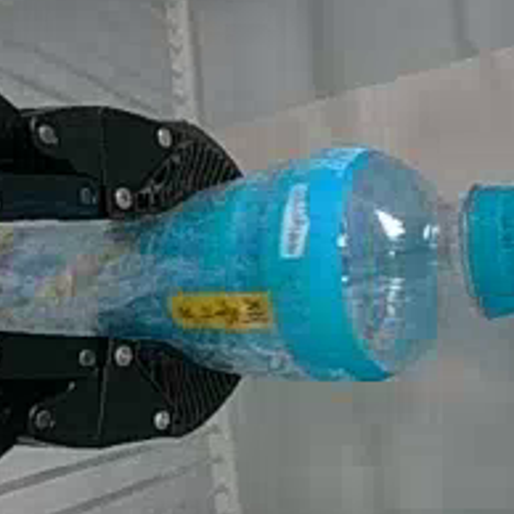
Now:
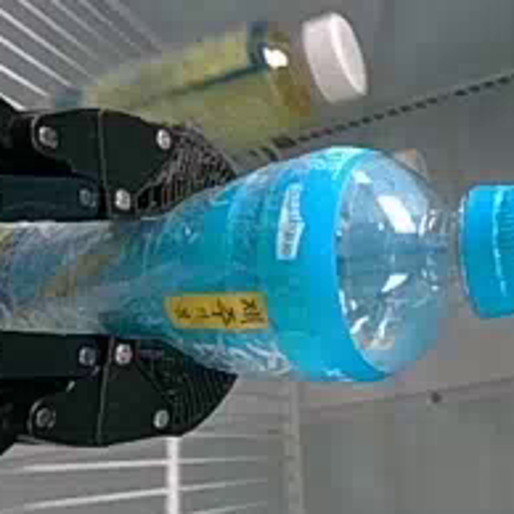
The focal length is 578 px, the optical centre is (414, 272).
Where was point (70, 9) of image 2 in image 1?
out of view
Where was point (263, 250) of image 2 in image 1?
moved
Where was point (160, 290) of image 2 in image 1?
moved
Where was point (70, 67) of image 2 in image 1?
out of view
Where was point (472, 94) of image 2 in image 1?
out of view
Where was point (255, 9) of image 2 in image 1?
out of view
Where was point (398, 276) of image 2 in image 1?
moved
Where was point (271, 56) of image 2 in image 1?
out of view
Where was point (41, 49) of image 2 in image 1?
out of view
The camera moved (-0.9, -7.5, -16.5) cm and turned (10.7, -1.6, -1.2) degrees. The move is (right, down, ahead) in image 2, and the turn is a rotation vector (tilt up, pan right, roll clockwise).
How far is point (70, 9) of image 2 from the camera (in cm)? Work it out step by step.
In image 1: out of view, so can't triangulate
Depth: about 36.5 cm
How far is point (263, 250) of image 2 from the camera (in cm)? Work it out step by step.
In image 1: it moved, so can't triangulate
Depth: about 11.2 cm
